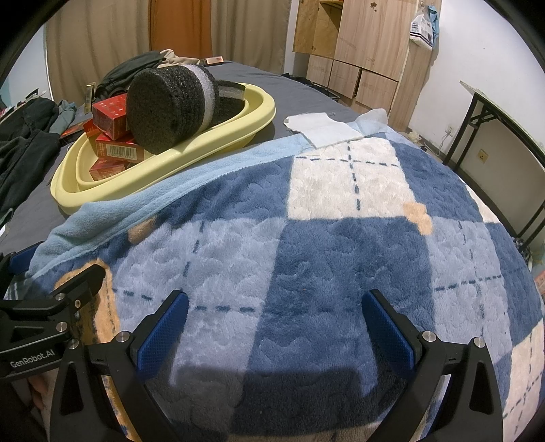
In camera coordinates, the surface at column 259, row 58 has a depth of 151.4cm.
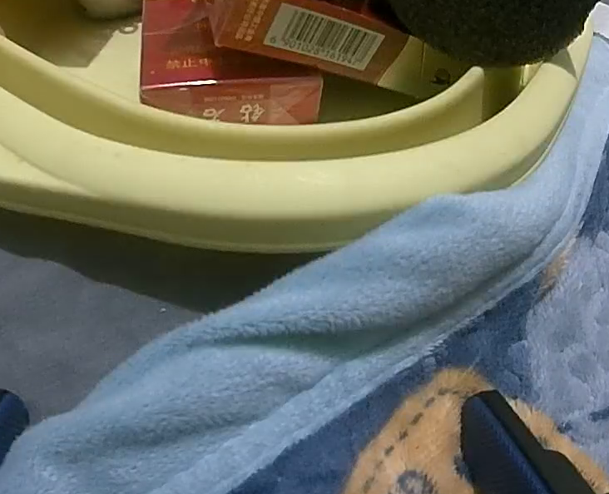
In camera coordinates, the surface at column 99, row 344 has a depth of 10.6cm.
